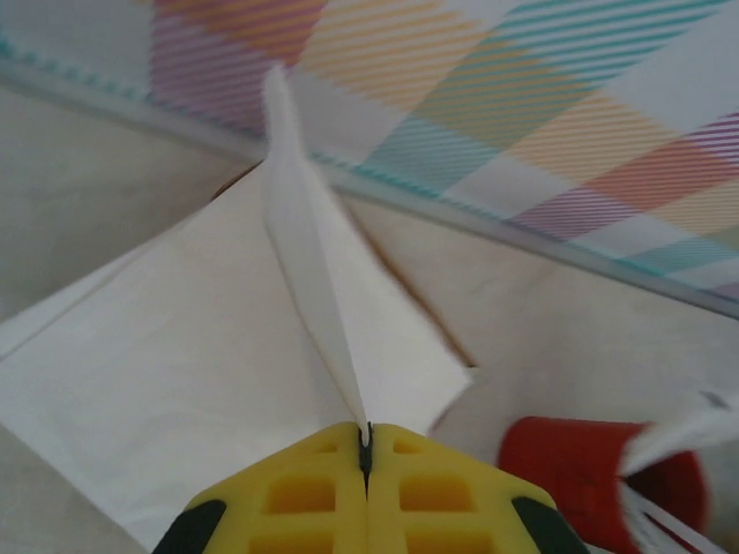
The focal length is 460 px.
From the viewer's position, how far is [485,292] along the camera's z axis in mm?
426

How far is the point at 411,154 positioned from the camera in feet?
1.241

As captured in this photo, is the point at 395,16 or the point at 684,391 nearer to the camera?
the point at 395,16

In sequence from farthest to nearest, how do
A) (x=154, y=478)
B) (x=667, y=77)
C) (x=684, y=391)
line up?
(x=684, y=391)
(x=667, y=77)
(x=154, y=478)

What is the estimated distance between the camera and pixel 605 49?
256mm

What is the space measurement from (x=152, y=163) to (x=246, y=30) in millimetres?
115

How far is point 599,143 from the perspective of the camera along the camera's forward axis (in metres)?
0.339

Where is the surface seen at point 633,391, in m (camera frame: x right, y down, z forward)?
(0.293, 0.123, 0.487)

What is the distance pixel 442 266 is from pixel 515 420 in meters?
0.154

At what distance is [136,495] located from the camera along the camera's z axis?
0.717 ft

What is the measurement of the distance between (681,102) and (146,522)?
0.396m

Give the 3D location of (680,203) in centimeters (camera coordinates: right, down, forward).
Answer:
(29.0, -6.8, 41.0)

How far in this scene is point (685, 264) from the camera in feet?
1.770

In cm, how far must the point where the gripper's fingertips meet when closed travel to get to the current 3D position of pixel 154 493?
18.0

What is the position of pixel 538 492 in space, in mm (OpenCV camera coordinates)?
(25, 30, 64)

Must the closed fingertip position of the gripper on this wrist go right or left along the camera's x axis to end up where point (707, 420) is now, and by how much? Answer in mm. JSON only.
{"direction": "right", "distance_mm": 191}

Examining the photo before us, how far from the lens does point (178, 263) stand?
25.1cm

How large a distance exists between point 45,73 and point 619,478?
1.558 feet

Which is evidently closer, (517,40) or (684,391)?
(517,40)

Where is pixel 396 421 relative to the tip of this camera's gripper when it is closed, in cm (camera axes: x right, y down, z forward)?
(2.1, 5.6, 19.6)

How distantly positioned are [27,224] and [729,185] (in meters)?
0.524

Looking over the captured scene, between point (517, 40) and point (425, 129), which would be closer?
point (517, 40)

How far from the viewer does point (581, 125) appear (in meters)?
0.322

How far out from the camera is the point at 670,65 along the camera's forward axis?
0.263 metres

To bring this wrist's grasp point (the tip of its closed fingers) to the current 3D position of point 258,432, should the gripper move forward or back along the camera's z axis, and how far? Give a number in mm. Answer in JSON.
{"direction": "forward", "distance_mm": 158}

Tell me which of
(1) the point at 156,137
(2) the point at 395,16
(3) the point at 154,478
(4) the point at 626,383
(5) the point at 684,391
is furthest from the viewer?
(5) the point at 684,391

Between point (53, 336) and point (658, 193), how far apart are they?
1.507 ft
